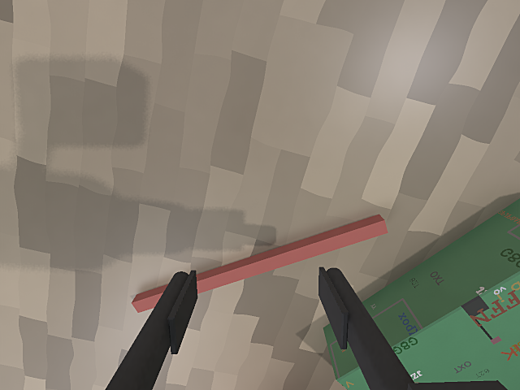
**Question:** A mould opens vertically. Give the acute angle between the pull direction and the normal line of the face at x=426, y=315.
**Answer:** 90°

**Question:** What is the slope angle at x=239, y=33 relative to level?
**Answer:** 0°

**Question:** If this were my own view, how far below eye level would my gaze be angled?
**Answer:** 69°

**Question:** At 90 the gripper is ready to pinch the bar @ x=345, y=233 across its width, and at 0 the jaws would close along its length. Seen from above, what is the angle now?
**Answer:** 20°

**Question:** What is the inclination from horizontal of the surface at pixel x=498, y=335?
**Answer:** 0°

